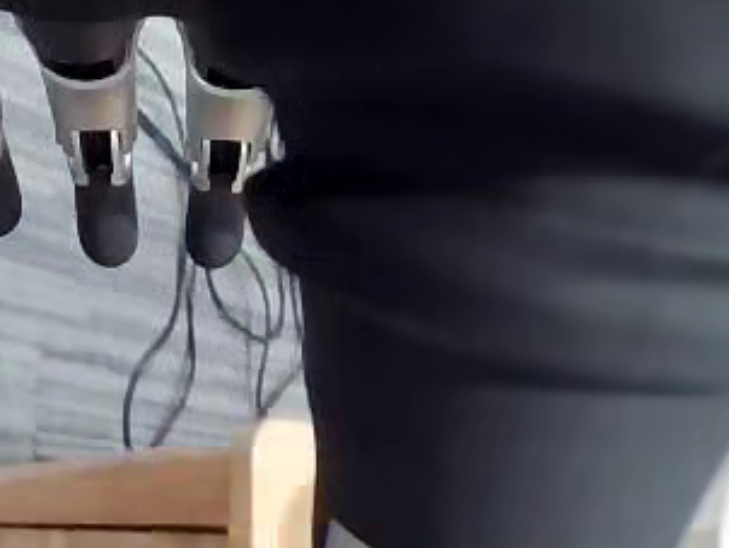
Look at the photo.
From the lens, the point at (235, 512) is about 21.7 cm away.
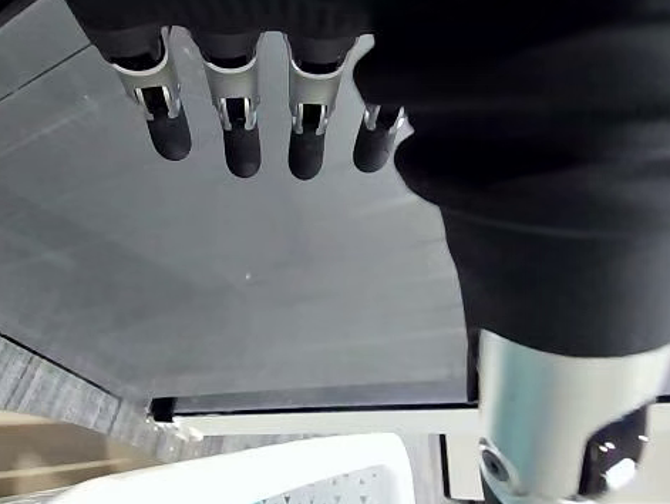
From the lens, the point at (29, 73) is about 22.3 cm away.
